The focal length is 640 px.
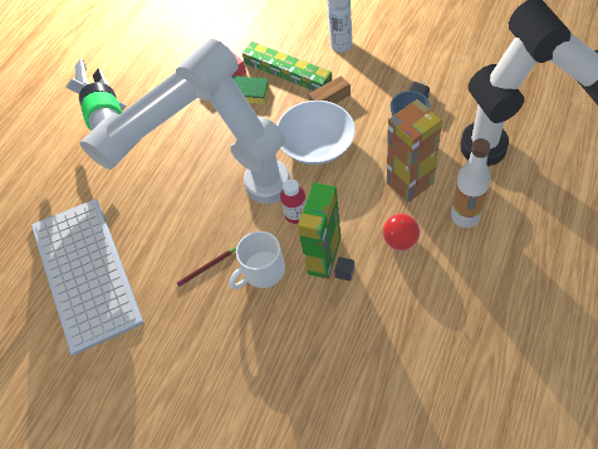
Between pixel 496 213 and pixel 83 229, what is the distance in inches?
32.30

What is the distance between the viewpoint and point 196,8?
65.13 inches

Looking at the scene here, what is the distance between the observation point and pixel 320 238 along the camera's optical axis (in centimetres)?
109.5

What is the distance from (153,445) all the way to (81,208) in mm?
505

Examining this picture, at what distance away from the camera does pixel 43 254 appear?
1.307 meters

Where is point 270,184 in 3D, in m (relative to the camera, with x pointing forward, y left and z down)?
(1.304, 0.055, -0.081)

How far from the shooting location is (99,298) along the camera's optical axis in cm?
124.2

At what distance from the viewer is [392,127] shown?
1157mm

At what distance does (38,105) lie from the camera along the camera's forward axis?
1530mm

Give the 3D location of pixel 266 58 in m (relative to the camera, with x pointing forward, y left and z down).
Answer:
(1.494, 0.071, -0.382)

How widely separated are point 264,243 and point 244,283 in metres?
0.085

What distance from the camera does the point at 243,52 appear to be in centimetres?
151.1

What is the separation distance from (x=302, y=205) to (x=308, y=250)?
0.135m

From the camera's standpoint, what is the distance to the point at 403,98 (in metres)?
1.326

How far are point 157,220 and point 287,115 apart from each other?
0.345 m

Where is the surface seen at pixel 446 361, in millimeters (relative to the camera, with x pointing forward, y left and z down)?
(1120, -263, 245)

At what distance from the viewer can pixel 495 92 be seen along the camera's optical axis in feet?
3.808
